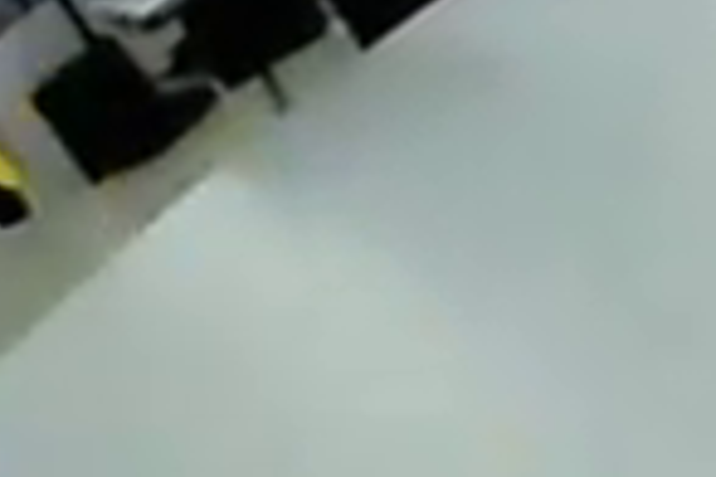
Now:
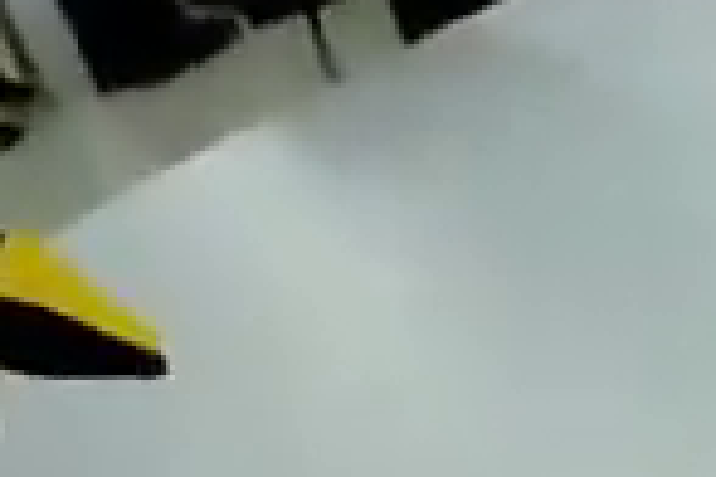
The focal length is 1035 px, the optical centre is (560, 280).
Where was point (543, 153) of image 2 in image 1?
[486, 140]
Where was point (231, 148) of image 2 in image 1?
[195, 197]
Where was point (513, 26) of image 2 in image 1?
[446, 23]
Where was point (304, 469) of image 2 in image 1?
out of view
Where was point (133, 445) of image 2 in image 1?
out of view
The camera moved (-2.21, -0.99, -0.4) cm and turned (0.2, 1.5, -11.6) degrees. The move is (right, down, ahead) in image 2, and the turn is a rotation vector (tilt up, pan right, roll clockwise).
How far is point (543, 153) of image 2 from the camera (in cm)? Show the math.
Same point in image 1: (486, 140)
Lens distortion: small
Without the rotation = (486, 140) rotated by (-0.2, -1.5, 11.6) degrees = (488, 129)
Disparity in x = 488 - 543 = -55 px
Pixels from centre = 488 - 560 = -72 px
Depth = (focal length × move right - pixels from centre × move ahead) / disparity = (1035 × (-2.21) - (-72) × (-0.4)) / (-55) = (-2287.35 - 28.8) / (-55) = -2316.15 / (-55) = 42.1 cm
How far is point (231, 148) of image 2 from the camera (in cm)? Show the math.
Same point in image 1: (195, 197)
Lens distortion: too large to triangulate
Estimated depth ≈ 52.8 cm
